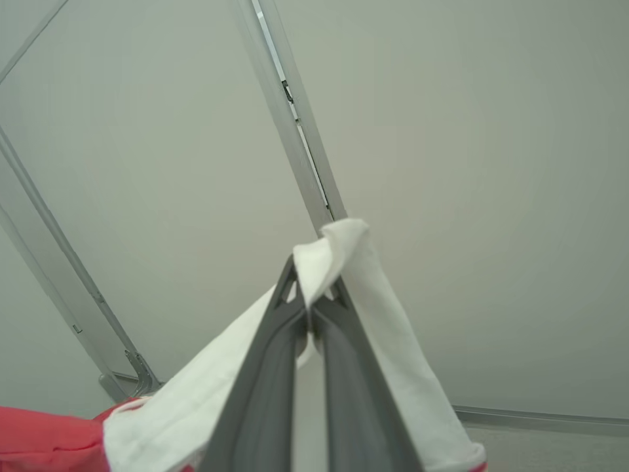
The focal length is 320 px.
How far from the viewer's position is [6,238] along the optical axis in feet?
3.209

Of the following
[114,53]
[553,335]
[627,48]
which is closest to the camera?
[627,48]

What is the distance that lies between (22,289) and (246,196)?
0.902 metres

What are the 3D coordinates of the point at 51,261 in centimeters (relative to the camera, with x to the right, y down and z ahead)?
(-91.0, 8.8, 105.9)

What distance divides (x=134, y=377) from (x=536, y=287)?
132.5 centimetres

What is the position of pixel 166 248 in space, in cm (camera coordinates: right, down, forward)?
(-41.9, 3.7, 89.7)

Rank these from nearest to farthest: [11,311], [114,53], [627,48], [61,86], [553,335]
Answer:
[627,48] < [553,335] < [114,53] < [61,86] < [11,311]

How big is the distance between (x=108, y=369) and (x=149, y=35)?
116.9cm

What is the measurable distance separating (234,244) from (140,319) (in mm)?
581

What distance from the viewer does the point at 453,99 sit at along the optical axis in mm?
514

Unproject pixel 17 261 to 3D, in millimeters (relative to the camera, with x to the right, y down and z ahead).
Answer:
(-989, 87, 1004)

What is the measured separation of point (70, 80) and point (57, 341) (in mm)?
863

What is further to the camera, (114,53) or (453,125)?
(114,53)

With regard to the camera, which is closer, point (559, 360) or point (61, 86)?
point (559, 360)

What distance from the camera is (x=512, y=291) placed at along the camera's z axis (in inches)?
23.55

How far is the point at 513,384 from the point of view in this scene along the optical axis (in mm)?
672

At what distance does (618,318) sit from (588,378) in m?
0.141

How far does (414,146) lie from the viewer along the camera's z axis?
56.3cm

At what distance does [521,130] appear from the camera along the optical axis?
496 millimetres

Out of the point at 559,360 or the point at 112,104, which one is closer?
the point at 559,360

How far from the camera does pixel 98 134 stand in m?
0.809

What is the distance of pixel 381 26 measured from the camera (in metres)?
0.509

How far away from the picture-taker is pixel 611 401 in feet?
1.989
